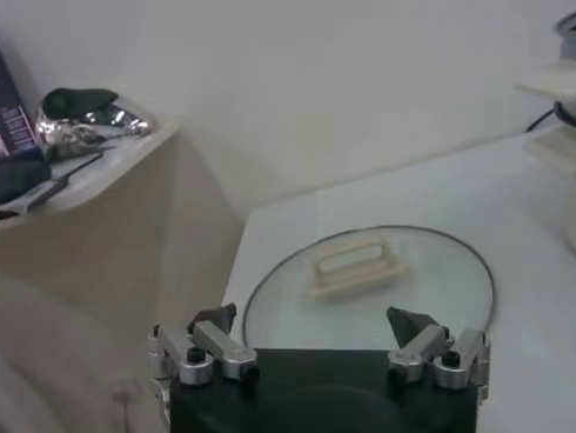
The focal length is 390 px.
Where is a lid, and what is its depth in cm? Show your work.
Location: (370, 270)
Edge pixels: (256, 287), (493, 287)
Span in the image = 493 - 256 = 237 px
Actual span ≈ 28.2 cm
Distance from the camera = focal length * actual span / span in the image = 390 * 28.2 / 237 = 46.4 cm
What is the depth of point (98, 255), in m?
0.84
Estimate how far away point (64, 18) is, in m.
0.64
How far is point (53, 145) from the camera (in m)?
0.65
